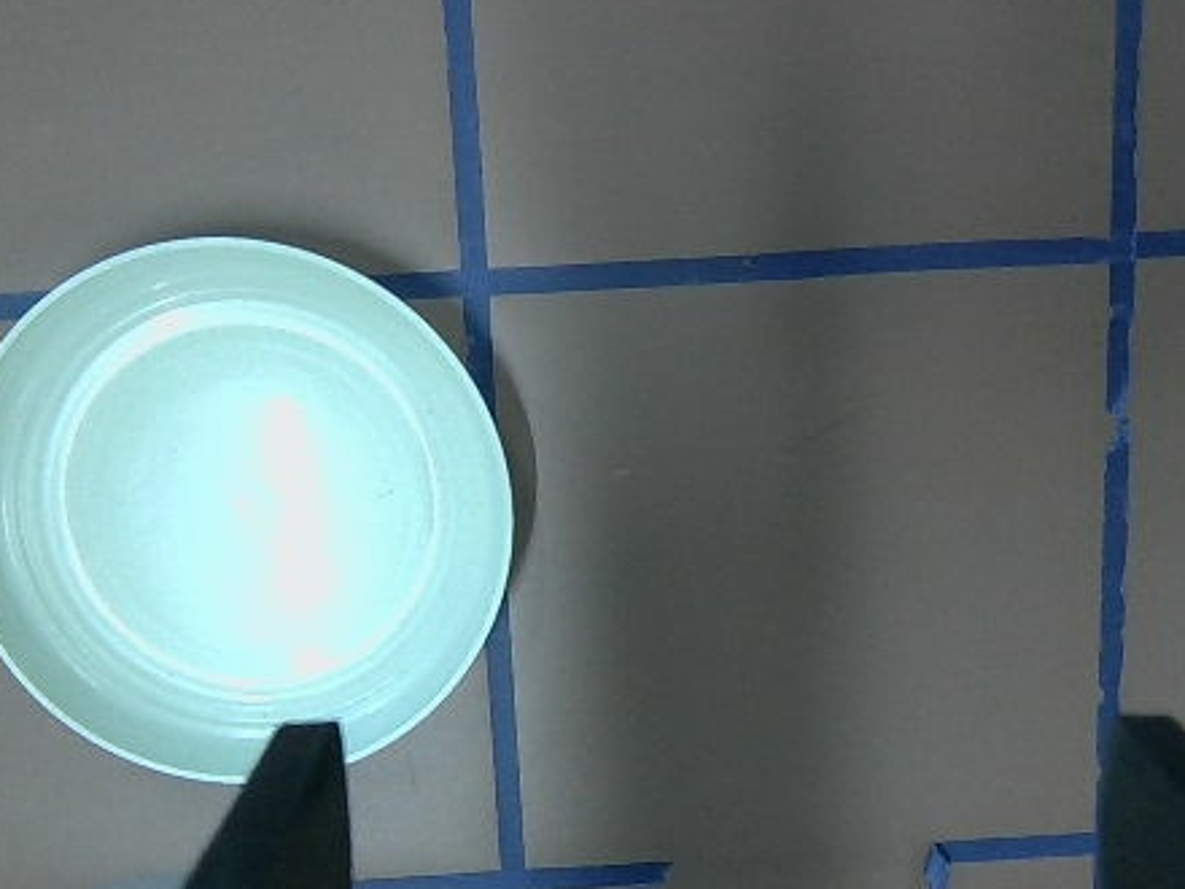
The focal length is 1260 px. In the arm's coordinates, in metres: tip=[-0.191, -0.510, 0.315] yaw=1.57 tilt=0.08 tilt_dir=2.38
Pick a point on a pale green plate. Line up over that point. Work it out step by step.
Pale green plate: at (235, 505)
Where the gripper would land: (635, 431)
Error right in the image ≈ -0.148 m
Error up in the image ≈ -0.024 m
Image right, in the arm's axes = (cos(yaw), sin(yaw)) = (cos(1.57), sin(1.57)) = (0.001, 1.000)
Image up, in the arm's axes = (-sin(yaw), cos(yaw)) = (-1.000, 0.001)
Move = error right × image right + error up × image up = -0.148 × (0.001, 1.000) + (-0.024) × (-1.000, 0.001) = (0.024, -0.148) m
New position = tip + move = (-0.191, -0.510) + (0.024, -0.148) = (-0.167, -0.658) m
Distance to move = √(0.024² + (-0.148)²) = 0.150 m
Lined up before the move (within 0.02 m)? 0.150 ≥ 0.02, so no
